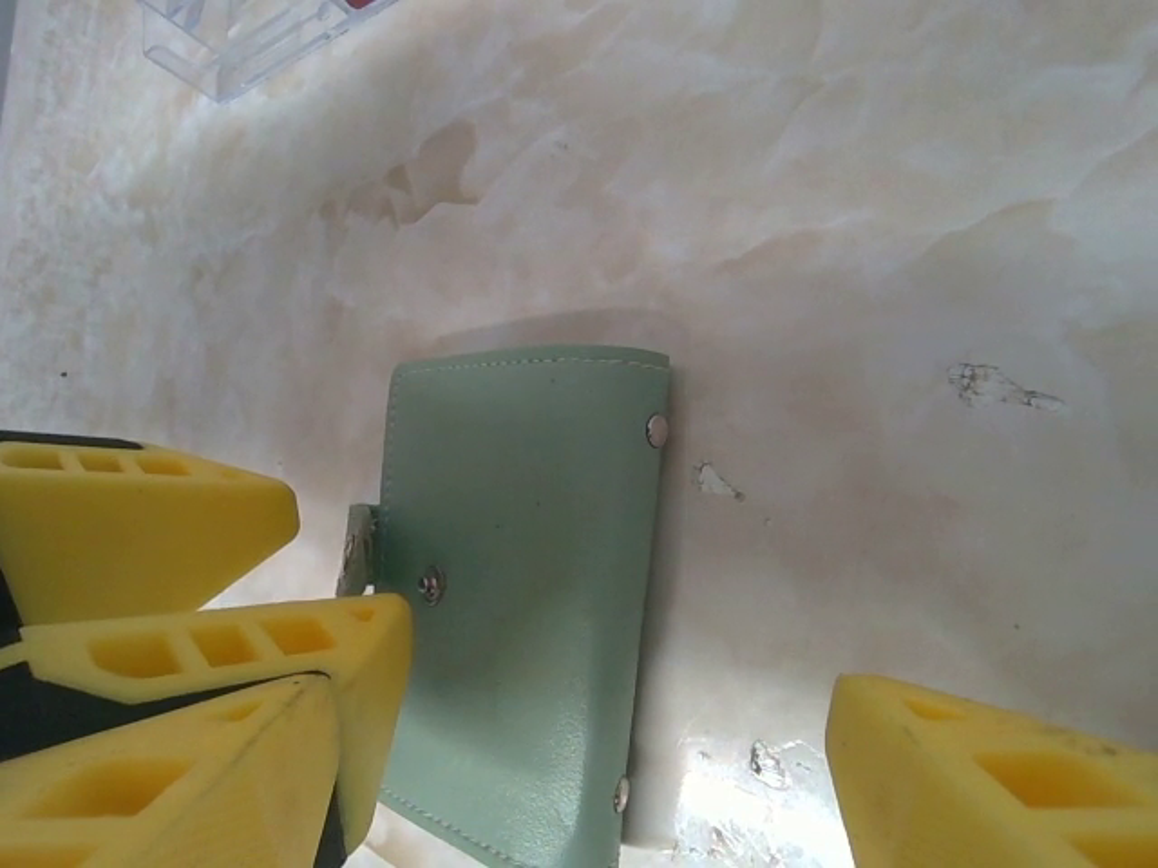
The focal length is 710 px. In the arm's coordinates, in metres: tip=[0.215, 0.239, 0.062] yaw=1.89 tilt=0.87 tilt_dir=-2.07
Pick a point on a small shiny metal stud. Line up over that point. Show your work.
Small shiny metal stud: at (657, 425)
Spot straight below the gripper: (758, 658)
Gap right in the image ≈ -0.016 m
Gap up in the image ≈ 0.045 m
Image right, in the arm's axes = (cos(yaw), sin(yaw)) = (cos(1.89), sin(1.89)) = (-0.314, 0.949)
Image up, in the arm's axes = (-sin(yaw), cos(yaw)) = (-0.949, -0.314)
Move = gap right × image right + gap up × image up = -0.016 × (-0.314, 0.949) + 0.045 × (-0.949, -0.314) = (-0.038, -0.029) m
Goal = tip + move = (0.215, 0.239) + (-0.038, -0.029) = (0.177, 0.210) m
Length of the move = √((-0.038)² + (-0.029)²) = 0.048 m
Lined up already (within 0.02 m)? 0.048 ≥ 0.02, so no
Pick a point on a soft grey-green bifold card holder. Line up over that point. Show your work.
Soft grey-green bifold card holder: at (520, 474)
Spot straight below the gripper: (758, 658)
Gap right in the image ≈ -0.044 m
Gap up in the image ≈ 0.037 m
Image right, in the arm's axes = (cos(yaw), sin(yaw)) = (cos(1.89), sin(1.89)) = (-0.314, 0.949)
Image up, in the arm's axes = (-sin(yaw), cos(yaw)) = (-0.949, -0.314)
Move = gap right × image right + gap up × image up = -0.044 × (-0.314, 0.949) + 0.037 × (-0.949, -0.314) = (-0.021, -0.053) m
Goal = tip + move = (0.215, 0.239) + (-0.021, -0.053) = (0.194, 0.186) m
Length of the move = √((-0.021)² + (-0.053)²) = 0.057 m
Lined up already (within 0.02 m)? 0.057 ≥ 0.02, so no
